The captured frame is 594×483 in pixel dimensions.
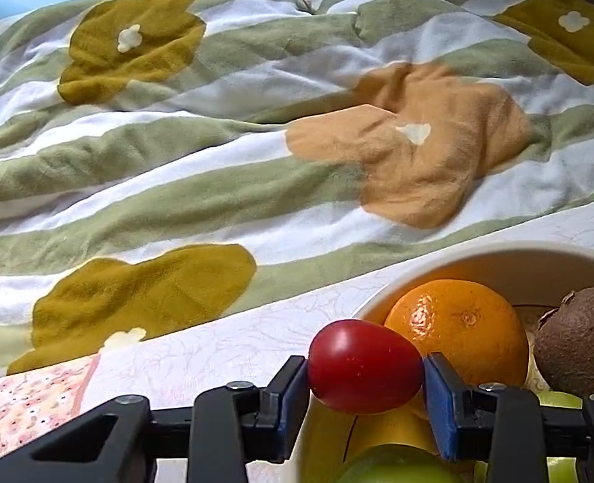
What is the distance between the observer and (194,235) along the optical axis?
0.526 meters

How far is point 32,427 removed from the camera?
0.745ft

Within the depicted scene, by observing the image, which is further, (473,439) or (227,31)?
(227,31)

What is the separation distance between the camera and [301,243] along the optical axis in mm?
493

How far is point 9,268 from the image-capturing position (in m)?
0.558

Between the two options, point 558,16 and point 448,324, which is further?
point 558,16

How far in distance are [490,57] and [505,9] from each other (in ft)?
0.730

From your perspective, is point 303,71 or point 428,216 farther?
point 303,71

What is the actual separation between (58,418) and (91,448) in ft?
0.559

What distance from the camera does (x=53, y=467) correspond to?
7.0 centimetres

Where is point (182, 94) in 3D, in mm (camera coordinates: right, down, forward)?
(-159, -197, 656)

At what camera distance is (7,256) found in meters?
0.568

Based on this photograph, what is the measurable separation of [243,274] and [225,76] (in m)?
0.305

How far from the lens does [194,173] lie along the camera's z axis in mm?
557

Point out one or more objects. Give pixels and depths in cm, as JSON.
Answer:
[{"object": "red fruit", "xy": [366, 376], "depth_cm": 13.7}]

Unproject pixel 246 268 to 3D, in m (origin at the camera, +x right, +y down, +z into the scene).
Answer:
(-0.049, 0.026, 0.480)

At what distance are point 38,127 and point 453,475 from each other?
2.436 ft

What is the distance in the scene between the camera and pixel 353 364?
5.42 inches
